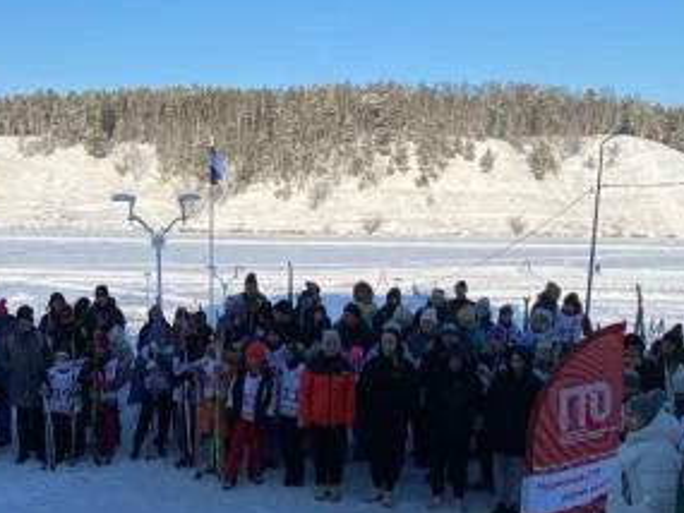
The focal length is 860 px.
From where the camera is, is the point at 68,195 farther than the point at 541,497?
Yes

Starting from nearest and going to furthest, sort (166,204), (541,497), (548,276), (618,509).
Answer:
(541,497) < (618,509) < (548,276) < (166,204)

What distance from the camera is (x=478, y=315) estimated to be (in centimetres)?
1105

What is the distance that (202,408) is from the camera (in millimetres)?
8808

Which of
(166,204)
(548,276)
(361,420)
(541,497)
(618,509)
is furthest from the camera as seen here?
(166,204)

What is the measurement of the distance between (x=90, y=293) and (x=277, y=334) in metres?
14.5

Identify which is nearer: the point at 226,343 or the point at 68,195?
the point at 226,343

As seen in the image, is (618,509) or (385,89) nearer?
(618,509)

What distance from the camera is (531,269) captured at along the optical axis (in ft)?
95.5

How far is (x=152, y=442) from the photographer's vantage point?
390 inches

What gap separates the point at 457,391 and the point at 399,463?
974 mm

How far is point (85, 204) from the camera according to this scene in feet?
198

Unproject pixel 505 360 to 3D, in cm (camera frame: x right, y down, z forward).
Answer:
(154, 101, 846)

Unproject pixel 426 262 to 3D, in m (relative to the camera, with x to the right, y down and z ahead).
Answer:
(2.90, 0.26, 31.49)

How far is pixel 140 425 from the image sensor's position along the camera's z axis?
30.4 ft

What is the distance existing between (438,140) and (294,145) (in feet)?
35.8

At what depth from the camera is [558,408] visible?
4.26 metres

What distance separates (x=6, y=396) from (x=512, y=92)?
73.0m

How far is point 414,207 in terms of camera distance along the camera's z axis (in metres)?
58.4

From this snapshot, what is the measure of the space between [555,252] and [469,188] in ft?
88.7

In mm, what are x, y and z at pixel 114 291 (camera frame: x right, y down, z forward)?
(-6229, 932, 22999)

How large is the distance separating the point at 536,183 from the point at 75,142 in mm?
37761

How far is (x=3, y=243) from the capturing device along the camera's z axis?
36717 millimetres
